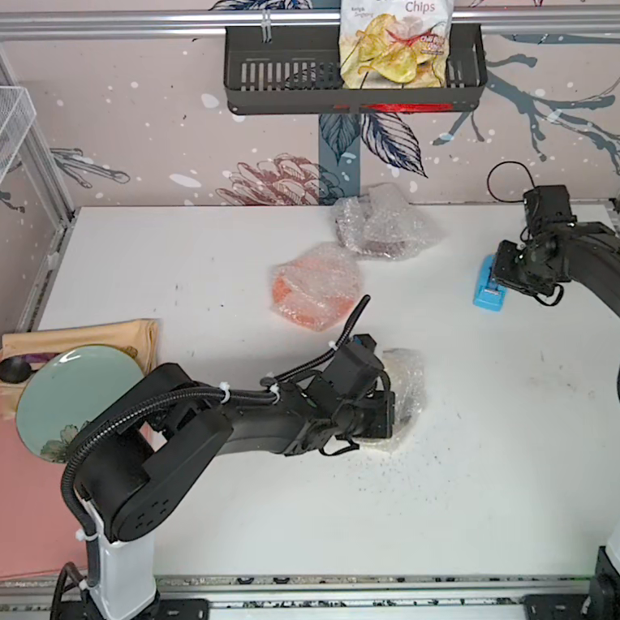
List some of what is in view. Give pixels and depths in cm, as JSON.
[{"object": "Chuba cassava chips bag", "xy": [396, 27], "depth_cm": 87.3}]
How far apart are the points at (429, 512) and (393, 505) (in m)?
0.051
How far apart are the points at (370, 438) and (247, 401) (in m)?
0.296
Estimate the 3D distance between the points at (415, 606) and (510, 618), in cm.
12.3
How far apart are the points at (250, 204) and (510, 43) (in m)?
0.594
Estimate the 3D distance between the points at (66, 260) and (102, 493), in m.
0.772
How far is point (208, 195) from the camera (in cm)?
124.8
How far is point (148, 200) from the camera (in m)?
1.265
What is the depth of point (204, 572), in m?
0.816
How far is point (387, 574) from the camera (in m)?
0.807
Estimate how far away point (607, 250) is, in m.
0.700
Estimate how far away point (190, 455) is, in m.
0.487
